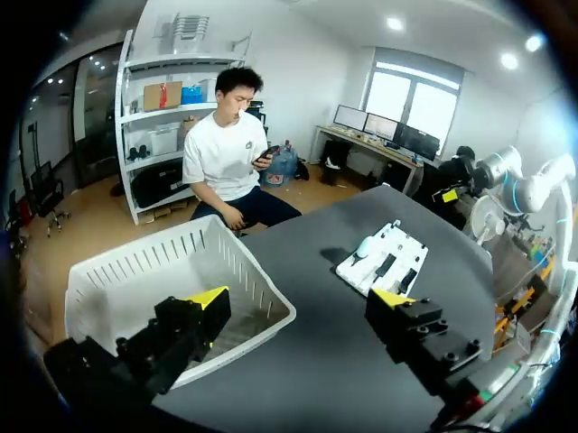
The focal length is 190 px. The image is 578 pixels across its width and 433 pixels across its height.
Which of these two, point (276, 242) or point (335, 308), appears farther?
point (276, 242)

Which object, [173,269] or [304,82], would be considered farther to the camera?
[304,82]

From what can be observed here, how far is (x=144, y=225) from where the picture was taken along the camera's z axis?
136.4 cm

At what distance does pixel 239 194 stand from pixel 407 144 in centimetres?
241.3

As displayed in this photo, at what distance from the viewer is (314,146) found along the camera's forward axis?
9.899ft

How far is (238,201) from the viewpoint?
3.385 ft

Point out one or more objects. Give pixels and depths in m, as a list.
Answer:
- board (384, 261): 0.373 m
- basket (172, 270): 0.296 m

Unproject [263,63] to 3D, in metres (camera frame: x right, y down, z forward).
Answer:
(-0.417, -1.912, 1.696)

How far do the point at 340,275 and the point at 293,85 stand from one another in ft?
8.710

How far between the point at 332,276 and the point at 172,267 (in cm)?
31.6

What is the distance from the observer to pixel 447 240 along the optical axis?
55.3 centimetres

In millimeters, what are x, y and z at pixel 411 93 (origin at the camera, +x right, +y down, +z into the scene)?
(1835, -2058, 2138)

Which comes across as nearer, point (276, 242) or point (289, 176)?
point (276, 242)

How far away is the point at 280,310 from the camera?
23.4 centimetres

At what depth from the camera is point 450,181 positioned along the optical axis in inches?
50.49

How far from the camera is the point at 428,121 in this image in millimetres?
2131

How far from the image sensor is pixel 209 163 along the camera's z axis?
86.4 centimetres

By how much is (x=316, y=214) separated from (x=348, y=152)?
296.3 cm
